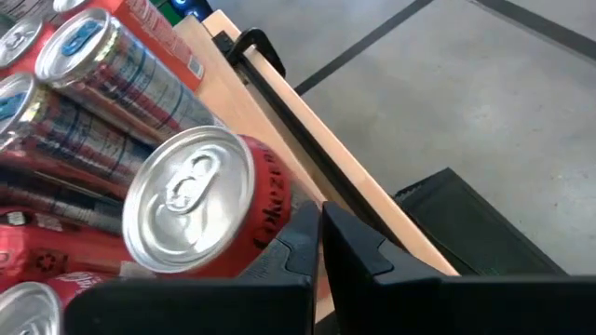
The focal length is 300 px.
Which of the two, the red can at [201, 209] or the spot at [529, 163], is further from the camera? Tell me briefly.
The farther one is the spot at [529, 163].
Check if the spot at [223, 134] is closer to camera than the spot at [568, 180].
Yes
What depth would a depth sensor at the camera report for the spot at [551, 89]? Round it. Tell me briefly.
It's about 113 centimeters away.
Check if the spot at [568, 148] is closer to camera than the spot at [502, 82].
Yes
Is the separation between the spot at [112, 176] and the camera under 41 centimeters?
Yes
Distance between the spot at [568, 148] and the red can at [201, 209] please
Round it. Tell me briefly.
Estimated: 133 centimeters.
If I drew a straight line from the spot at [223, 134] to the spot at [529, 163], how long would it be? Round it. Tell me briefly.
It's about 125 centimeters.
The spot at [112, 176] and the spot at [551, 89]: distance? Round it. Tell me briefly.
They're about 146 centimeters apart.
